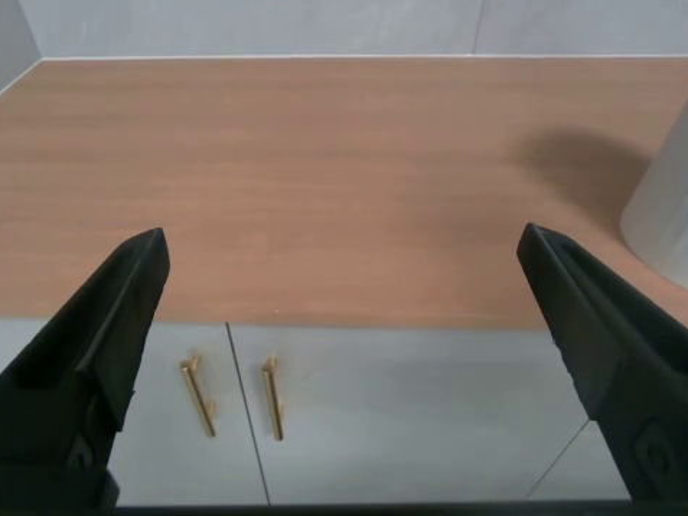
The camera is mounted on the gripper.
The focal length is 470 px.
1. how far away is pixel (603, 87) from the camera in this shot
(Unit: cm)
80.6 cm.
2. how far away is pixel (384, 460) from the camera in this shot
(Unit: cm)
70.9 cm.
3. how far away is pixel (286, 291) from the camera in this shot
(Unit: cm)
43.8 cm.
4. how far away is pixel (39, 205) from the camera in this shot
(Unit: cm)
51.9 cm.
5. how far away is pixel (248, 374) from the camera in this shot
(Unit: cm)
51.1 cm.
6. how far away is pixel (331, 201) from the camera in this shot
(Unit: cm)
54.5 cm.
